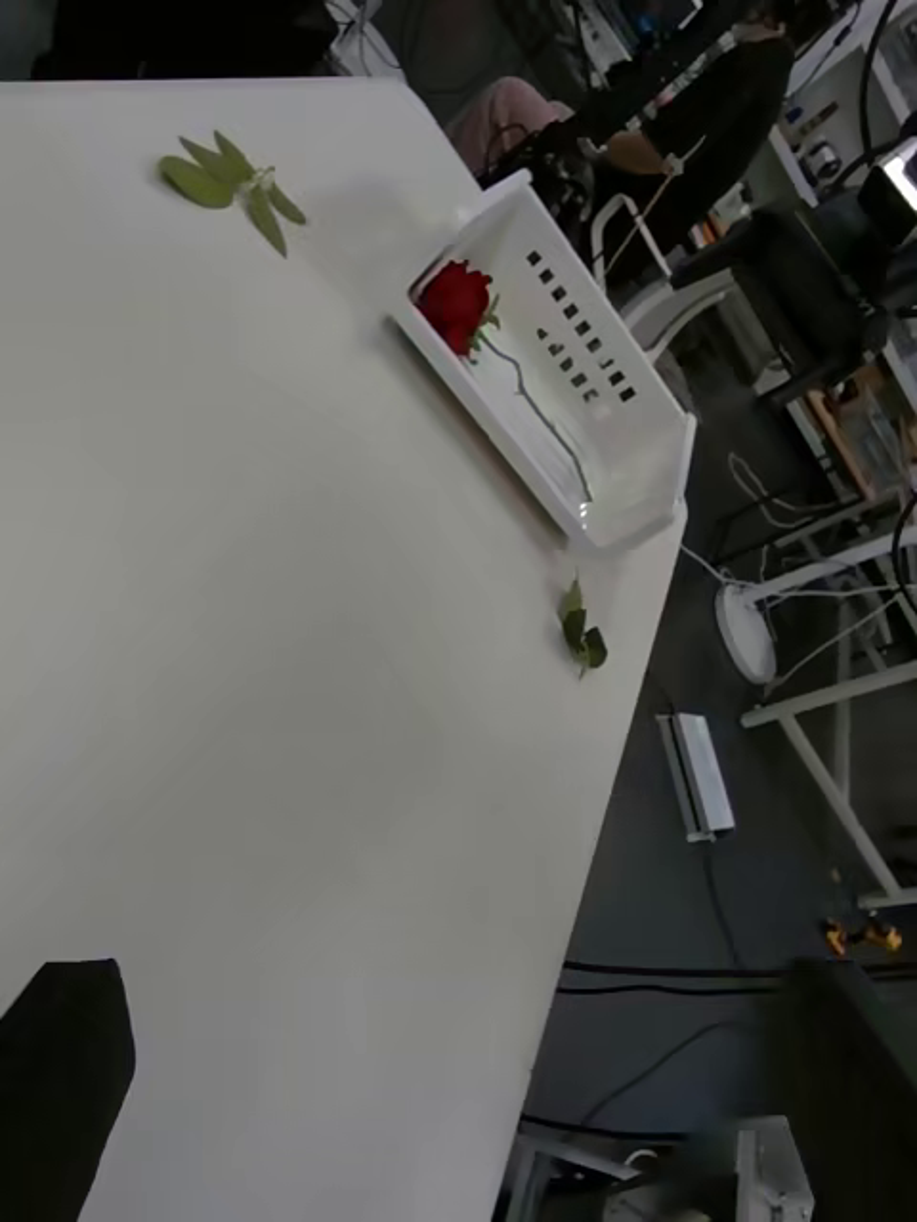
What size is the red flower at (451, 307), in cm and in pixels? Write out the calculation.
Physical size ≈ 7.3 cm
Edge pixels: (440, 334), (469, 268)
Size in the image = √((469 − 440)² + (334 − 268)²) = 72 px
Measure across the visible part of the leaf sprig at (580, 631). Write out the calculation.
Physical size ≈ 8.4 cm
Edge pixels: (565, 593), (595, 668)
Size in the image = √((595 − 565)² + (668 − 593)²) = 81 px
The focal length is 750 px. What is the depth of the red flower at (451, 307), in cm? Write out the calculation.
Distance = focal length × physical size / size in the image = 750 × 7.3 / 72 = 76.0 cm
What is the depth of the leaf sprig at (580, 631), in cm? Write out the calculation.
Distance = focal length × physical size / size in the image = 750 × 8.4 / 81 = 77.8 cm
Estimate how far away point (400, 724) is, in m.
0.542
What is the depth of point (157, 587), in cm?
44.0
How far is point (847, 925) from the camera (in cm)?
298.0
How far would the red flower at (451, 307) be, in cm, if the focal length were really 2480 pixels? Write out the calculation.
Distance = focal length × physical size / size in the image = 2480 × 7.3 / 72 = 251.4 cm
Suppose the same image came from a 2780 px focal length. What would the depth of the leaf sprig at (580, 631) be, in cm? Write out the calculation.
Distance = focal length × physical size / size in the image = 2780 × 8.4 / 81 = 288.3 cm
